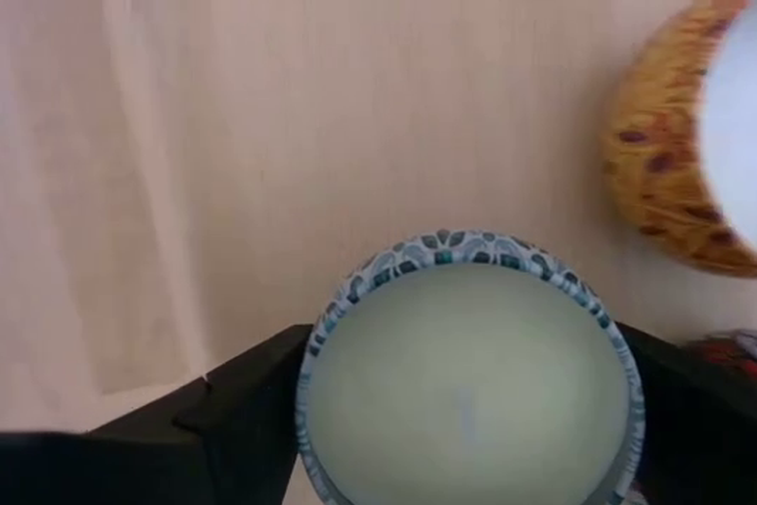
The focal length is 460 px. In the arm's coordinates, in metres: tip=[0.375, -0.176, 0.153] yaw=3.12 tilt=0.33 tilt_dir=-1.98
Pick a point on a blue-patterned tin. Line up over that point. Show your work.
Blue-patterned tin: at (469, 383)
Where the gripper would land: (451, 335)
Error right in the image: about -0.003 m
Error up in the image: about -0.002 m
Image right, in the arm's axes = (cos(yaw), sin(yaw)) = (cos(3.12), sin(3.12)) = (-1.000, 0.022)
Image up, in the arm's axes = (-sin(yaw), cos(yaw)) = (-0.022, -1.000)
Move = error right * image right + error up * image up = -0.003 * (-1.000, 0.022) + (-0.002) * (-0.022, -1.000) = (0.003, 0.002) m
Target = tip + move = (0.375, -0.176) + (0.003, 0.002) = (0.378, -0.174) m
Length of the move = sqrt(0.003^2 + 0.002^2) = 0.004 m
Lined up already (within 0.02 m)? 0.004 < 0.02, so yes
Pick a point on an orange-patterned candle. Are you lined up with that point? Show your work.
Orange-patterned candle: at (739, 135)
Where the gripper would land: (451, 335)
Error right in the image: about 0.050 m
Error up in the image: about 0.043 m
Image right, in the arm's axes = (cos(yaw), sin(yaw)) = (cos(3.12), sin(3.12)) = (-1.000, 0.022)
Image up, in the arm's axes = (-sin(yaw), cos(yaw)) = (-0.022, -1.000)
Move = error right * image right + error up * image up = 0.050 * (-1.000, 0.022) + 0.043 * (-0.022, -1.000) = (-0.051, -0.042) m
Target = tip + move = (0.375, -0.176) + (-0.051, -0.042) = (0.324, -0.218) m
Length of the move = sqrt((-0.051)^2 + (-0.042)^2) = 0.066 m
Lined up (within 0.02 m)? 0.066 >= 0.02, so no
